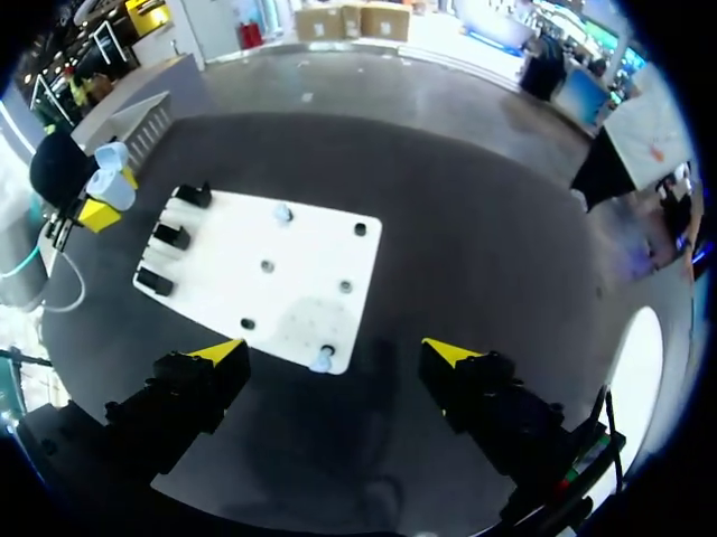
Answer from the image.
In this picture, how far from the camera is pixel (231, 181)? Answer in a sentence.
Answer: I'd say 28.1 cm.
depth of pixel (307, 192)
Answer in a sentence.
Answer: I'd say 26.7 cm.
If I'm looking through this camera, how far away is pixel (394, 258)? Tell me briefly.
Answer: Roughly 23.4 cm from the viewpoint.
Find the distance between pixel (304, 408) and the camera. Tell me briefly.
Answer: Somewhere near 18.7 cm.
